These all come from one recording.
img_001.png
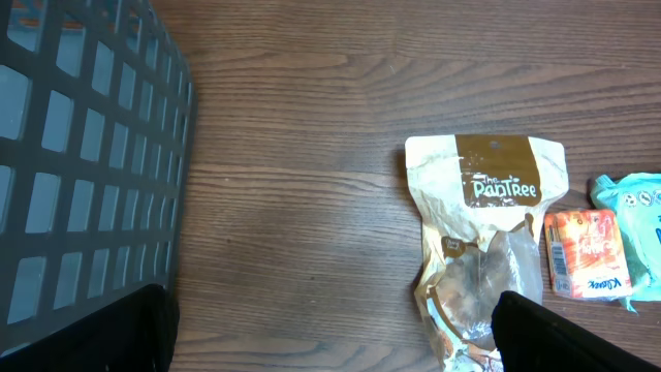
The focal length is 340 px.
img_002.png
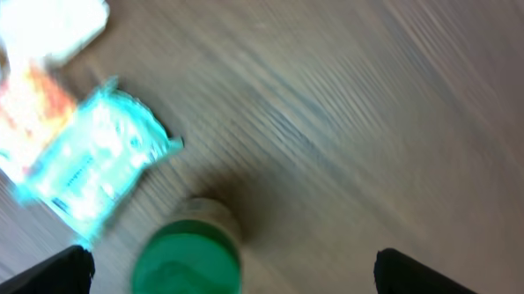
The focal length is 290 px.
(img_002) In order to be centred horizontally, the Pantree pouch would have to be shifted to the right.
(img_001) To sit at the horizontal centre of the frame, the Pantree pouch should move left.
